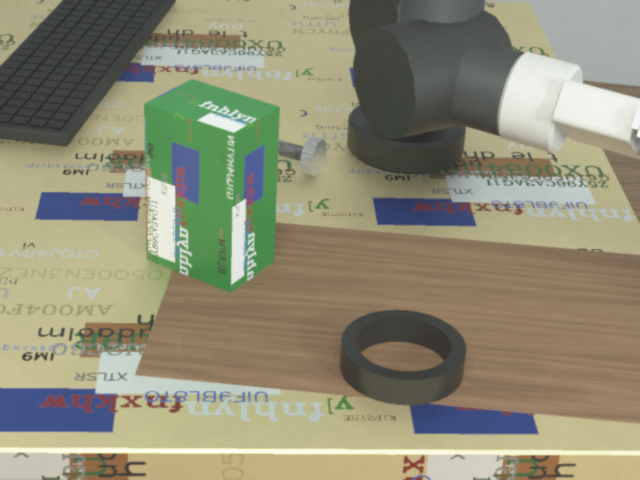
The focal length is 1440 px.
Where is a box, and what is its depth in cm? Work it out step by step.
Position in the image: (211, 183)
Edge pixels: (205, 282), (212, 85)
Span in pixels = √((212 − 205)² + (282 − 85)²) = 197 px
Physical span ≈ 17.1 cm
Distance from the camera = focal length × physical span ÷ span in pixels = 1440 × 17.1 ÷ 197 = 125.0 cm
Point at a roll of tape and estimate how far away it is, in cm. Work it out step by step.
Position in the image: (396, 380)
Edge pixels: (340, 352), (464, 362)
Span in pixels = √((464 − 340)² + (362 − 352)²) = 124 px
Physical span ≈ 9.8 cm
Distance from the camera = focal length × physical span ÷ span in pixels = 1440 × 9.8 ÷ 124 = 113.8 cm
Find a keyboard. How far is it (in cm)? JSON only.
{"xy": [71, 66], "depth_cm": 161.0}
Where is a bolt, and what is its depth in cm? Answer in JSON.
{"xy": [306, 154], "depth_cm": 142.2}
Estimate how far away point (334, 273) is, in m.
1.281
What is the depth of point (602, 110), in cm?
110.0
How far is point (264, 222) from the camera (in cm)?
125.5
